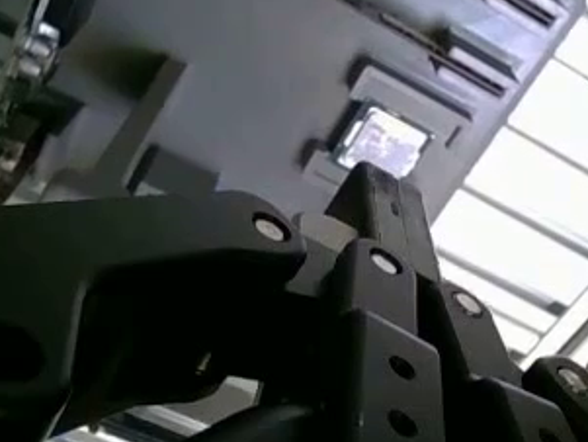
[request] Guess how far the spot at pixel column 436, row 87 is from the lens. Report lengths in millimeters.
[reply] approx. 352 mm
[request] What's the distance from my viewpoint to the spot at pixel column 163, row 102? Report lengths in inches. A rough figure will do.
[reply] approx. 12 in
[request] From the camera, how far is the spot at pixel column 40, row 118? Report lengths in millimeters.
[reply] approx. 354 mm
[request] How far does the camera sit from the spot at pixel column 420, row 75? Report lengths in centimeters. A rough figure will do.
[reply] approx. 35 cm
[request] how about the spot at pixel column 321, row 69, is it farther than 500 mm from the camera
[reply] no
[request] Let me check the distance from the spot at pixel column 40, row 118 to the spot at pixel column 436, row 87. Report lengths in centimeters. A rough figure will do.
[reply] approx. 18 cm
